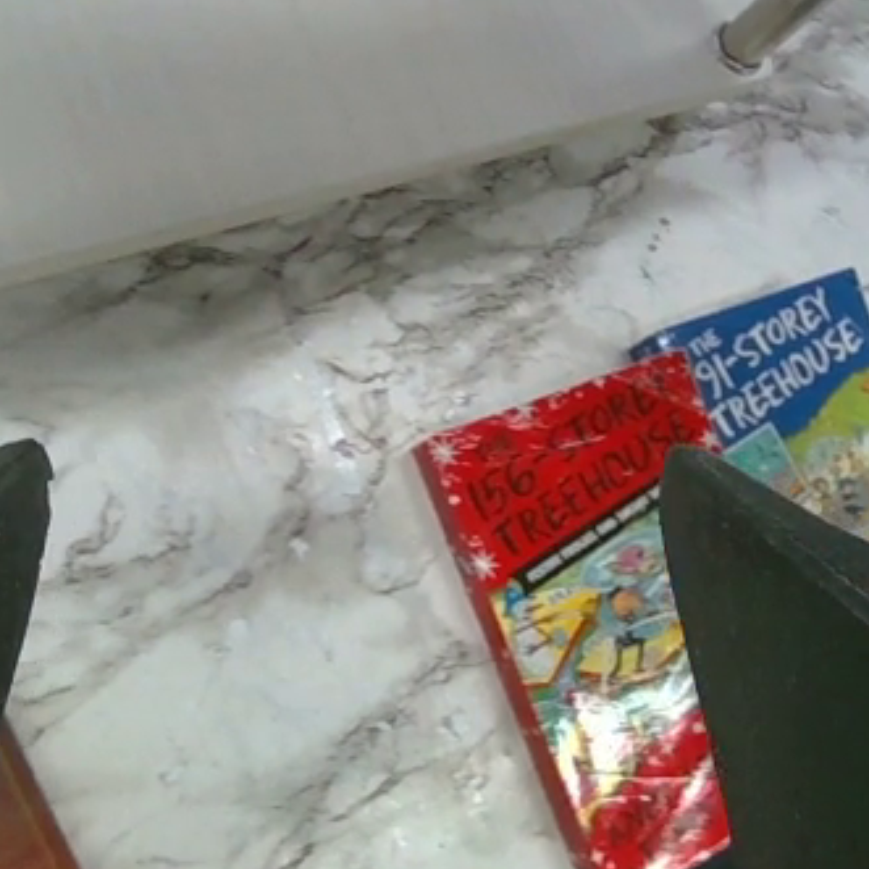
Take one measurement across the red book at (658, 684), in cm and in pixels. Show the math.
True size: about 19.5 cm
Opposite edges: (547, 398), (721, 846)
Size in pixels = sqrt((721 - 547)^2 + (846 - 398)^2) = 481 px
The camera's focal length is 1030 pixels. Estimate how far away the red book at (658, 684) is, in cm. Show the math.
Depth = focal length * true size / size in pixels = 1030 * 19.5 / 481 = 41.8 cm
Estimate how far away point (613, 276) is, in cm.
52.1
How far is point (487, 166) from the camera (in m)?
0.52
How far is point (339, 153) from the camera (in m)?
0.41
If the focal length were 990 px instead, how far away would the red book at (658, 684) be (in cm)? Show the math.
Depth = focal length * true size / size in pixels = 990 * 19.5 / 481 = 40.1 cm
